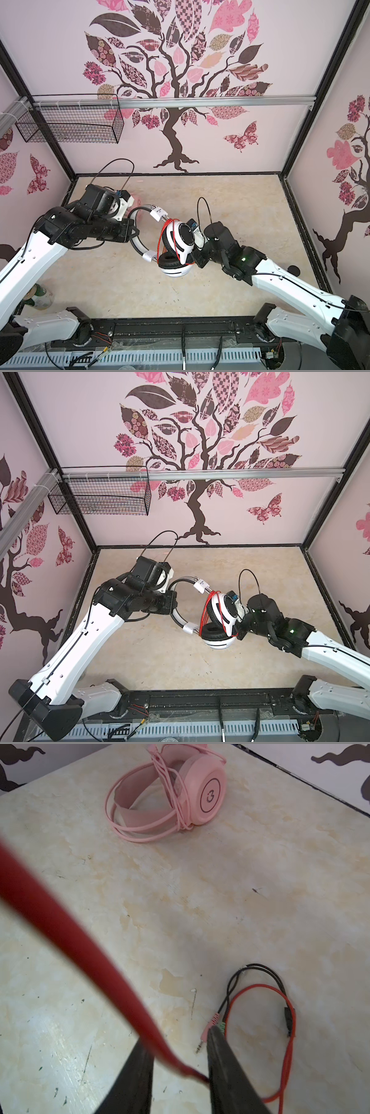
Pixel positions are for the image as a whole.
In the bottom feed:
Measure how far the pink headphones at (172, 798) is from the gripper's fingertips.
13 inches.
